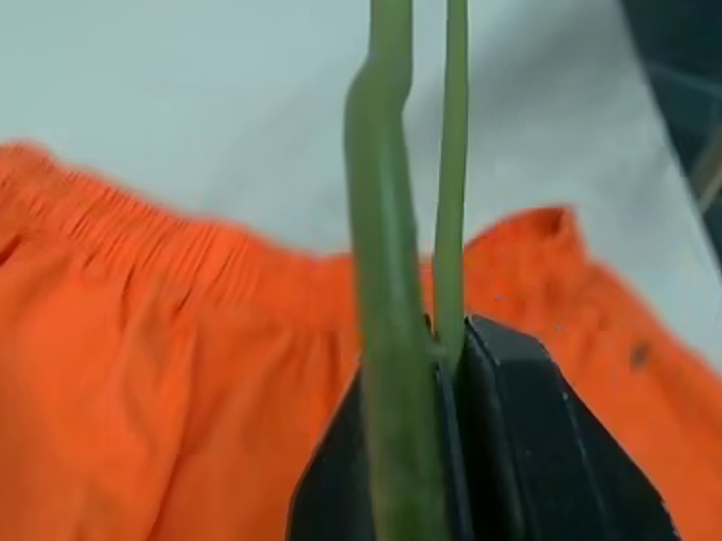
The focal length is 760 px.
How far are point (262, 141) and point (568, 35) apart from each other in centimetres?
18.6

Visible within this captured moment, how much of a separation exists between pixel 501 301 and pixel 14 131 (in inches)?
8.39

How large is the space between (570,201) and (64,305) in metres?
0.21

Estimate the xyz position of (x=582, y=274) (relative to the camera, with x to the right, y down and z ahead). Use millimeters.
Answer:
(78, 2, 270)

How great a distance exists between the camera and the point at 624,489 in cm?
6.5

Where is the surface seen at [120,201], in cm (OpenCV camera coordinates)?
(-8.4, -2.4, 26.3)

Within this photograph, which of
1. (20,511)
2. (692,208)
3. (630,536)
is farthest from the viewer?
(692,208)

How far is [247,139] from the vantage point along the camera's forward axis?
0.33m

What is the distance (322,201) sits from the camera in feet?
1.02

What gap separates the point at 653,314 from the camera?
0.876 ft

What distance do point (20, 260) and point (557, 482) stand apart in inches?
8.55

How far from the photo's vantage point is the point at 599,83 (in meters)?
0.38

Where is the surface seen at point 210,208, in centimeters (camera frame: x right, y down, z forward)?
(-6.0, -2.4, 30.2)

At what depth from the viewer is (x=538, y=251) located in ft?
0.88

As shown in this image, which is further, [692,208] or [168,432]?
[692,208]

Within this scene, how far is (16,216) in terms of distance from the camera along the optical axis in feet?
0.81

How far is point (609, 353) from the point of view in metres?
0.25

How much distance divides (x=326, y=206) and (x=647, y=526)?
9.98 inches

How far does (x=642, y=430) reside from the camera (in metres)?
0.24

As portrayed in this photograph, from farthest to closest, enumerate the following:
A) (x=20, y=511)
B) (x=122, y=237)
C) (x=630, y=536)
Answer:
(x=122, y=237), (x=20, y=511), (x=630, y=536)

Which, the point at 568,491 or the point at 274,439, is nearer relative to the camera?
the point at 568,491

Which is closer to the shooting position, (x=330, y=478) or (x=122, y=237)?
(x=330, y=478)

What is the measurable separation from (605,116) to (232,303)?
216 mm
